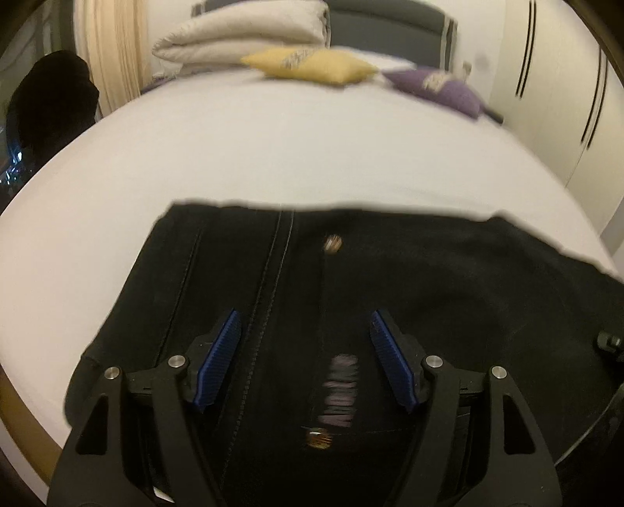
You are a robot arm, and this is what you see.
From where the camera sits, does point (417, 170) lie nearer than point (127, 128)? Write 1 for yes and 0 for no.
1
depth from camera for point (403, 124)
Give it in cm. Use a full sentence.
Along the camera's viewing axis, point (403, 124) is 43.7 centimeters out.
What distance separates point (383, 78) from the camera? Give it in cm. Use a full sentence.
The depth of point (383, 78) is 87.2 centimeters.
